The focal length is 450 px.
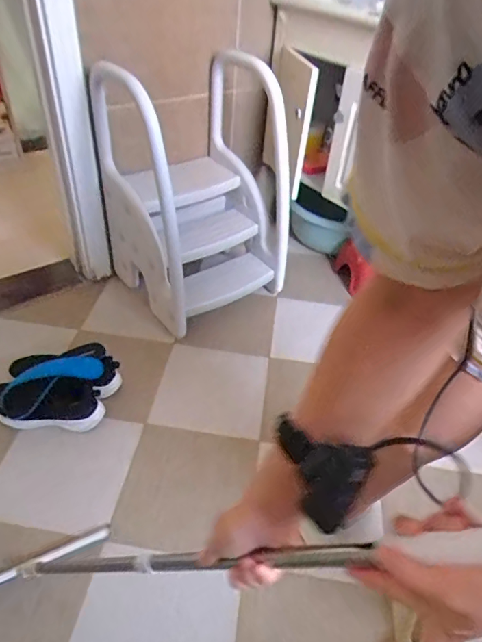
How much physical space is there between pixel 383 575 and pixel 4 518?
898mm

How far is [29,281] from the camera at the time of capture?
1706mm

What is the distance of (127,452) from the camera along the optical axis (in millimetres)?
1139

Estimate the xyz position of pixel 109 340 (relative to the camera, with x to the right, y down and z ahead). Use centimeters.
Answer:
(-40.7, 6.0, 139.8)

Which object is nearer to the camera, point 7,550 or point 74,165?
point 7,550

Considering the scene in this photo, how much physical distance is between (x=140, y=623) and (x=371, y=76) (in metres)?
0.967

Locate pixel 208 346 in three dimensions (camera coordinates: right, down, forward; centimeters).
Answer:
(-10.0, 7.9, 138.7)

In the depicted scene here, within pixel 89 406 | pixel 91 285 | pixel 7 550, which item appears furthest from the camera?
pixel 91 285

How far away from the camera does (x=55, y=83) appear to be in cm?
108.5

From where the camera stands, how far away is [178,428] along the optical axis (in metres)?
1.163

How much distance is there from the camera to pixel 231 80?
1.453m

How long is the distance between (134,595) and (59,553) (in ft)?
0.552

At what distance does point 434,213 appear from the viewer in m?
0.264

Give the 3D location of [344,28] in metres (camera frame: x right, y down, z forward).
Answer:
(0.330, -0.932, 1.440)

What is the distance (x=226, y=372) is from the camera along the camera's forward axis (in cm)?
133.6

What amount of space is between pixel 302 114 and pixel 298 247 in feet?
1.511

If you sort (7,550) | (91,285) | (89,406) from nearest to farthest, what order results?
(7,550) < (89,406) < (91,285)

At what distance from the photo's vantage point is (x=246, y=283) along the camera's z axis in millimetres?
1515

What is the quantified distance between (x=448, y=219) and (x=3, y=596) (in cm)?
97.8

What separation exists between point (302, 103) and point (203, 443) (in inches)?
37.80

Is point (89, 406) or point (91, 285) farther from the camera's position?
point (91, 285)

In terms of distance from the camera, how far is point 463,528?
31.0 cm

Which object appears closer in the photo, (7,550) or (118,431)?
(7,550)
